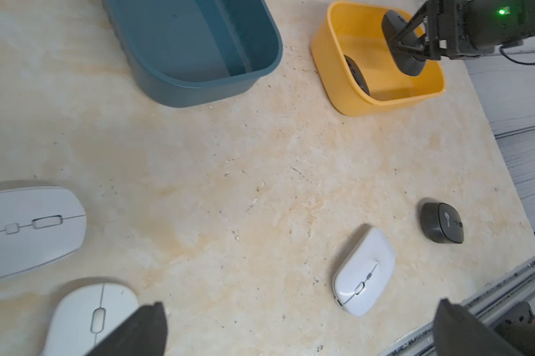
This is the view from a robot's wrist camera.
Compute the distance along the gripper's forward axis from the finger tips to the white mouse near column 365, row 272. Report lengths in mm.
181 millimeters

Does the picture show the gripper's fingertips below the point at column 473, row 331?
no

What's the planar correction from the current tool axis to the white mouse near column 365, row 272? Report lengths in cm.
right: 9 centimeters, down: 19 centimeters

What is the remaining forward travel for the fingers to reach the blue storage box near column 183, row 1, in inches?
13 inches

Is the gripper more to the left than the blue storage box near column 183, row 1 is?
no

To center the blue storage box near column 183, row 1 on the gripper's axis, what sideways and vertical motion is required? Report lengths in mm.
left: 129 millimeters, up: 69 millimeters

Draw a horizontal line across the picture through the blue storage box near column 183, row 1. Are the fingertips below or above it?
below

